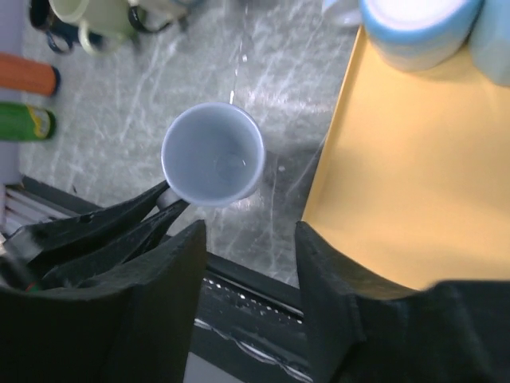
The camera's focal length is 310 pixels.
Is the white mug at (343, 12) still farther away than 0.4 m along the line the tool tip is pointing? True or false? False
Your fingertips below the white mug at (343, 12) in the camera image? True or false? True
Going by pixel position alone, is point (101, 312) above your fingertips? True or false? False
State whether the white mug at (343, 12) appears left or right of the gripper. right
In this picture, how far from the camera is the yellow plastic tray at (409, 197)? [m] 0.30
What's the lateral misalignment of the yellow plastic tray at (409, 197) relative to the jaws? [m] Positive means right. +0.15
